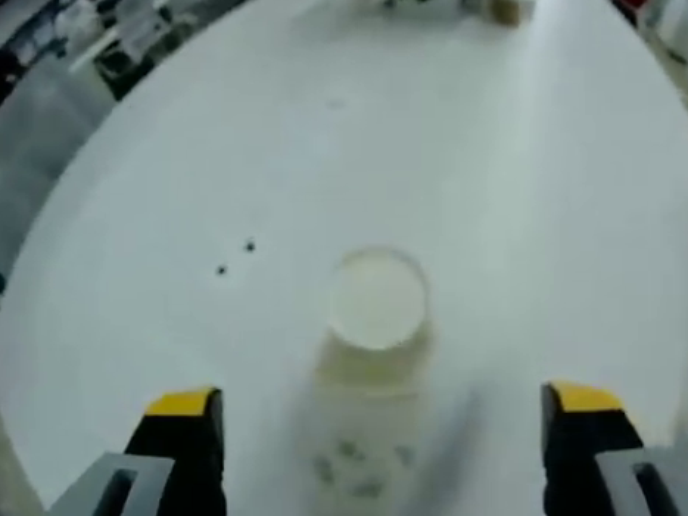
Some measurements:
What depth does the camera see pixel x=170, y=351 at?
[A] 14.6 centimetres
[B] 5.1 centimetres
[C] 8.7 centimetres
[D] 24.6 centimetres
[D] 24.6 centimetres
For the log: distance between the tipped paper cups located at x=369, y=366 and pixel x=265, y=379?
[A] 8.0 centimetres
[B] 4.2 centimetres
[A] 8.0 centimetres
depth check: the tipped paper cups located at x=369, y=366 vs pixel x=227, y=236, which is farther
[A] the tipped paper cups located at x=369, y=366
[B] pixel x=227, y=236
[B] pixel x=227, y=236
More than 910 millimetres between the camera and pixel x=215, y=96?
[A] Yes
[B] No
[B] No
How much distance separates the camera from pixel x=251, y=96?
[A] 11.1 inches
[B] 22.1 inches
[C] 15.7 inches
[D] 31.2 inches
[C] 15.7 inches
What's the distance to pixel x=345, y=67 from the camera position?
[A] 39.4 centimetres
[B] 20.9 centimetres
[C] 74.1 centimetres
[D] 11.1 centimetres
[A] 39.4 centimetres
